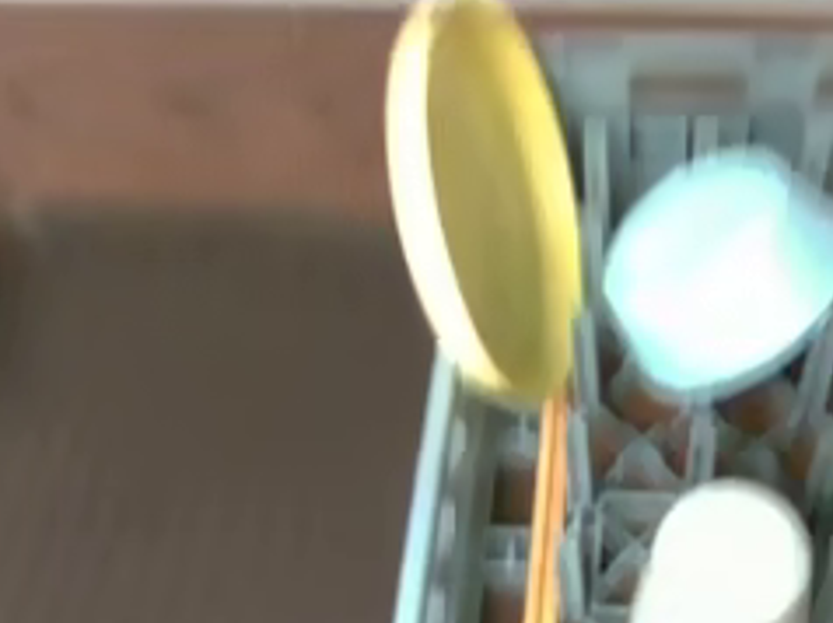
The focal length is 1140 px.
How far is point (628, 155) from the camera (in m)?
0.62
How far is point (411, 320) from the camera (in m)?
0.61
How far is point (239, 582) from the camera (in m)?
0.54
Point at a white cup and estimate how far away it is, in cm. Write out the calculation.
Pixel: (719, 614)
Edges: (638, 593), (806, 605)
Apparent size = √((806 − 638)² + (605 − 593)²) = 168 px
True size ≈ 6.2 cm
Depth = focal length × true size / apparent size = 1140 × 6.2 / 168 = 42.1 cm
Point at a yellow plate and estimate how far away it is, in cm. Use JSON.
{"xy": [477, 148], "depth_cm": 51.2}
